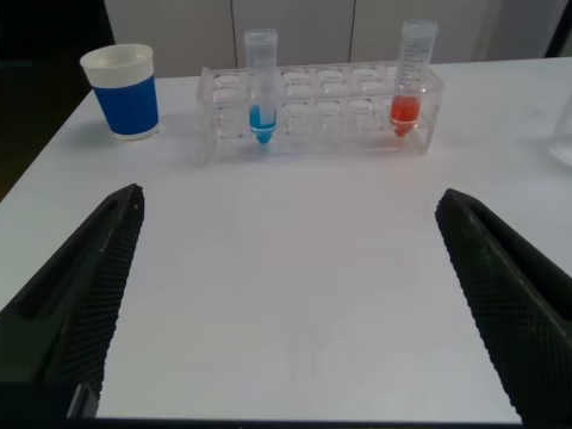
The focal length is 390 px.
**Judging by depth only, is the spot at pixel (x=198, y=263) nearer to the viewer than the spot at pixel (x=334, y=82)?
A. Yes B. No**
A.

**From the camera's point of view, which is nearer: the spot at pixel (x=514, y=383) or the spot at pixel (x=341, y=168)?
A. the spot at pixel (x=514, y=383) B. the spot at pixel (x=341, y=168)**
A.

**what's the real distance the spot at pixel (x=235, y=403) to the spot at pixel (x=334, y=82)
A. 675 mm B. 148 mm C. 1443 mm D. 316 mm**
D.

**In this picture, how far from the camera is the spot at pixel (x=62, y=99)?
A. 1092 mm B. 2295 mm**
B.

